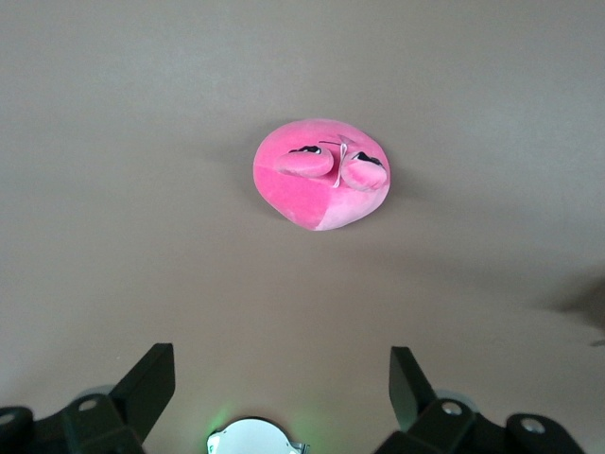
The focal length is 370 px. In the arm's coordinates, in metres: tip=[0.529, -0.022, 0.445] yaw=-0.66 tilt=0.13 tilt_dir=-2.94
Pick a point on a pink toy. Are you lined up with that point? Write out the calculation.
Pink toy: pixel (322, 172)
Where the gripper would land: (319, 229)
Gap right in the image ≈ 0.009 m
Gap up in the image ≈ 0.079 m
Image right, in the arm's axes = (cos(yaw), sin(yaw)) = (cos(-0.66), sin(-0.66)) = (0.790, -0.613)
Image up, in the arm's axes = (-sin(yaw), cos(yaw)) = (0.613, 0.790)
Move = gap right × image right + gap up × image up = 0.009 × (0.790, -0.613) + 0.079 × (0.613, 0.790) = (0.056, 0.057) m
Target = tip + move = (0.529, -0.022) + (0.056, 0.057) = (0.585, 0.035) m
Distance to move = √(0.056² + 0.057²) = 0.080 m
Lined up (within 0.02 m)? 0.080 ≥ 0.02, so no
